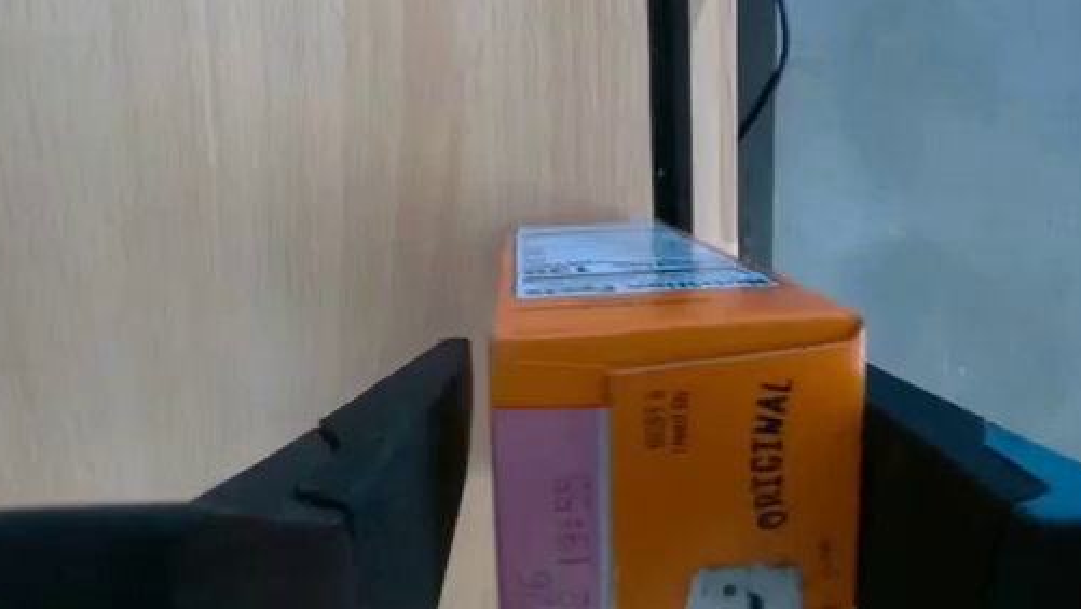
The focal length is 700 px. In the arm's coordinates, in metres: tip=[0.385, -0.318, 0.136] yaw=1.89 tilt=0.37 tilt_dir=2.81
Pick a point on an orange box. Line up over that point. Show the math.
Orange box: at (674, 439)
Going straight down, the gripper lands at: (641, 367)
Offset right in the picture ≈ -0.008 m, ignoring height (the point only appears right of the landing spot because of the viewpoint)
Offset up in the picture ≈ 0.001 m
Picture right, in the arm's axes = (cos(yaw), sin(yaw)) = (cos(1.89), sin(1.89)) = (-0.314, 0.949)
Picture up, in the arm's axes = (-sin(yaw), cos(yaw)) = (-0.949, -0.314)
Move = offset right × picture right + offset up × picture up = -0.008 × (-0.314, 0.949) + 0.001 × (-0.949, -0.314) = (0.002, -0.008) m
New position = tip + move = (0.385, -0.318) + (0.002, -0.008) = (0.387, -0.326) m
Length of the move = √(0.002² + (-0.008)²) = 0.008 m
Already lined up (within 0.02 m)? 0.008 < 0.02, so yes
